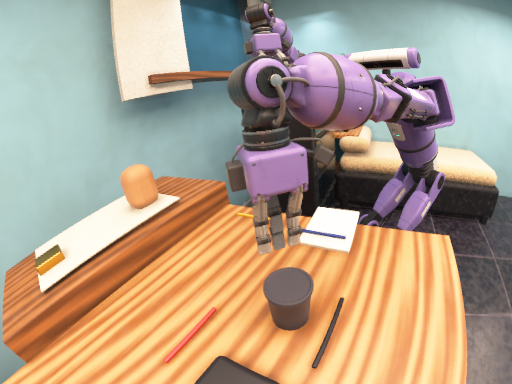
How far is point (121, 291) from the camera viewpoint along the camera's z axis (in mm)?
521

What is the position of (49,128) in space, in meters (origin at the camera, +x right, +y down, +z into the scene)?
(-1.213, -0.373, 0.818)

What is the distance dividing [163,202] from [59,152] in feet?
2.859

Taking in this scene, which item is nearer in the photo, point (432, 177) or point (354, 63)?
point (354, 63)

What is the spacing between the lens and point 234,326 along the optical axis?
0.408 metres

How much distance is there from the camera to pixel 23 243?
2.326 ft

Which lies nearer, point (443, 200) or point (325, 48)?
point (443, 200)

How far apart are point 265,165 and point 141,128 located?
1.493 meters

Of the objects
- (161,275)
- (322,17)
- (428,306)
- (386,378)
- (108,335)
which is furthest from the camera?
(322,17)

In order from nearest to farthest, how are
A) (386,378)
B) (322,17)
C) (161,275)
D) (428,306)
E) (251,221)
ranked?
(386,378) → (428,306) → (161,275) → (251,221) → (322,17)

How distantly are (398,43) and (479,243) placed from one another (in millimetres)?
2265

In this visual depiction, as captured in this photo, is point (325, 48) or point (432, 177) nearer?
point (432, 177)

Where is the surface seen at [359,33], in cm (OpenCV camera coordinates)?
(123.0, -188.4, 188.0)

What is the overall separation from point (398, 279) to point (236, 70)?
563mm

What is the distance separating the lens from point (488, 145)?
1.504 m

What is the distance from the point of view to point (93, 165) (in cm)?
111.9

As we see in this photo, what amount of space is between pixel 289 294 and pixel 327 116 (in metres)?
0.297

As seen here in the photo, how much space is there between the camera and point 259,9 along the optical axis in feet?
1.555

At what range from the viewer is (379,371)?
0.813 ft

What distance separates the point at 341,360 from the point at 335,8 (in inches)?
122.19

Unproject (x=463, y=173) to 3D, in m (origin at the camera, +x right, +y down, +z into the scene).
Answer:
(1.935, -0.172, 1.353)

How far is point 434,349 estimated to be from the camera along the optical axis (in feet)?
0.775

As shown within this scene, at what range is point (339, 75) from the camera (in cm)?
23.5
